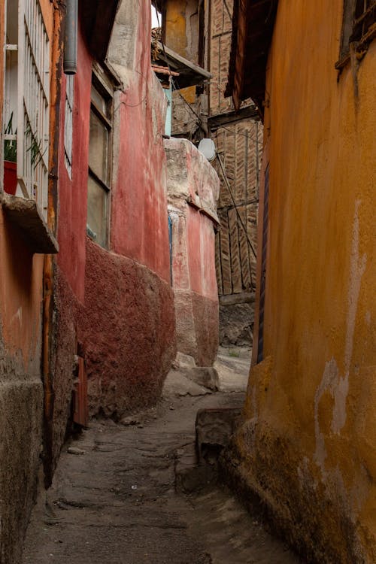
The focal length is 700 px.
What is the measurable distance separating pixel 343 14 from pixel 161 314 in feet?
22.7

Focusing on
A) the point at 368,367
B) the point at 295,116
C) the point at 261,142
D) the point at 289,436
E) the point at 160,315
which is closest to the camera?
the point at 368,367

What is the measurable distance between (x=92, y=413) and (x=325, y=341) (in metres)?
4.13

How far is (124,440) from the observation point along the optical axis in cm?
660

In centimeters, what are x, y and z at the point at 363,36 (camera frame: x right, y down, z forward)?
(74, -104, 298)

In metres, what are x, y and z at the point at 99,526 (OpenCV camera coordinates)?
(-0.54, 1.50, 4.34)

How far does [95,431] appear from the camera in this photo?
21.8 ft

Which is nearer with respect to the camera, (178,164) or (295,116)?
(295,116)

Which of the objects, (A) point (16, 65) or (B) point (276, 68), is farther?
(B) point (276, 68)

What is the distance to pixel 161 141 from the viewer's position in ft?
37.5

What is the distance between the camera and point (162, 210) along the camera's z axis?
37.1 feet

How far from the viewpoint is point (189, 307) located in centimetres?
1270

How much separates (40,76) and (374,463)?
10.1 feet

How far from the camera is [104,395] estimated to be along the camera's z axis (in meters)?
7.21

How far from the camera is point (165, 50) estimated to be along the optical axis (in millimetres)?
14055

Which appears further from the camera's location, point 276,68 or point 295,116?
point 276,68

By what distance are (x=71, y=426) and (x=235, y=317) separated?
36.7 ft

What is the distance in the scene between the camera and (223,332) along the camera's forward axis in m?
17.2

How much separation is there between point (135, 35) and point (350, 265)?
731cm

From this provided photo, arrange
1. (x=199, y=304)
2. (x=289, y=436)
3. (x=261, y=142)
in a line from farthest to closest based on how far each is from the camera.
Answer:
(x=261, y=142), (x=199, y=304), (x=289, y=436)

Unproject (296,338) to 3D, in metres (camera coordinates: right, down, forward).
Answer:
(0.60, 0.31, 3.90)

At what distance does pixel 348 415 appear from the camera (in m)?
2.78

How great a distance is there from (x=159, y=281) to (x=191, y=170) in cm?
439
